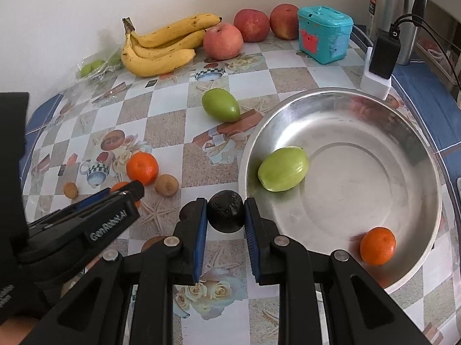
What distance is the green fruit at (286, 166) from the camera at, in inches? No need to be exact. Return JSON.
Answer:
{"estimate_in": 7}
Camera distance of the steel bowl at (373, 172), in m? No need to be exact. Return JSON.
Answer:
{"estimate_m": 0.18}
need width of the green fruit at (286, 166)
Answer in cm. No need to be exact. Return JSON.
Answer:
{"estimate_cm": 5}
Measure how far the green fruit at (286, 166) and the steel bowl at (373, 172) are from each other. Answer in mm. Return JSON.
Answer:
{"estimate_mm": 117}
